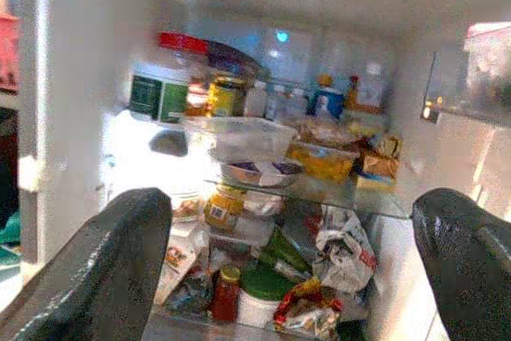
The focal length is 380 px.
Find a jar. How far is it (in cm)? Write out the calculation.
Location: (223, 306)
Edges: (222, 321), (229, 264)
Apparent size = √((229 − 222)² + (321 − 264)²) = 57 px
Real size ≈ 9.5 cm
Distance = focal length × real size / apparent size = 380 × 9.5 / 57 = 63.3 cm
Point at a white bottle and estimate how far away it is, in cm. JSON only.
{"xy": [255, 105], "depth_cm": 75.4}
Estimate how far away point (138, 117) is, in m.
0.555
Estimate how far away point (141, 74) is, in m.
0.544
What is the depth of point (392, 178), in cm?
64.8
